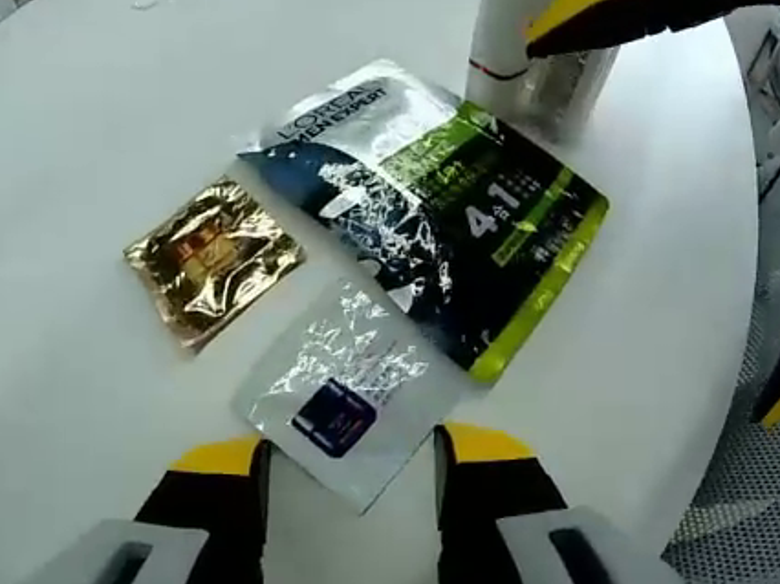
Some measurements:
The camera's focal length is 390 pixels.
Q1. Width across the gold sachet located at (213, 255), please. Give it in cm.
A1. about 6.4 cm

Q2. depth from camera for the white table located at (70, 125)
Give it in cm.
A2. about 22.6 cm

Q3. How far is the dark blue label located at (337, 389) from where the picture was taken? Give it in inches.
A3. about 5.2 in

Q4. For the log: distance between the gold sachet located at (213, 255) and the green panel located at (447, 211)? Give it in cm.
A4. about 10.3 cm

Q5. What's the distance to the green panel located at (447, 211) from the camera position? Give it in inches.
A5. about 6.4 in

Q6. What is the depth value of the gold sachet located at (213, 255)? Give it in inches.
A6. about 6.4 in

